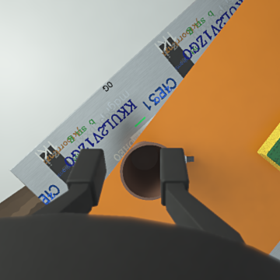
(1) Looking at this photo, what's the depth of the cup near x=142, y=170, in inches? No need to be exact. Just the number.
Solution: 15
(2) Is the surface at x=62, y=192 at less than 8 inches from the camera?
Solution: no
(3) What distance separates the surface at x=215, y=3 from the camera, in inches? No need to be exact. Just the number.
Solution: 14
(4) What is the direct line distance between the surface at x=39, y=183 and the surface at x=246, y=236, in inches? No need to be exact. Just the number.
Solution: 13
(5) camera distance: the surface at x=138, y=12 less than the surface at x=278, y=34?
Solution: no
(6) Depth estimate for the surface at x=39, y=183, please. (in inches) No need to be exact. Just the number.
Solution: 15
(7) Camera-to-surface at x=246, y=236 range, in inches? No need to be exact. Just the number.
Solution: 16
